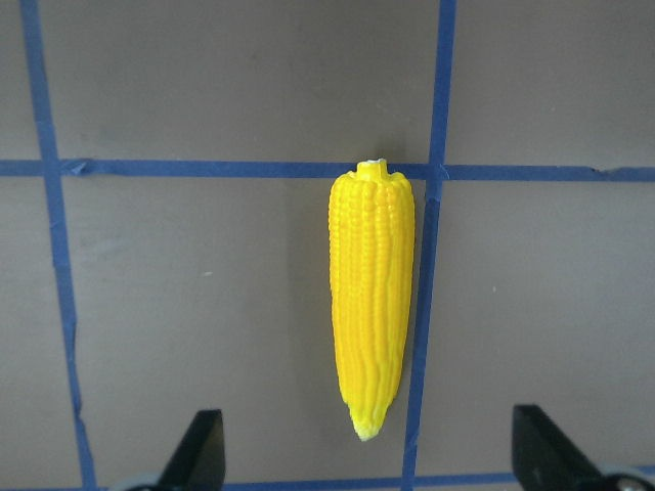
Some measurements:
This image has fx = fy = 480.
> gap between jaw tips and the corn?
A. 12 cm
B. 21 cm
A
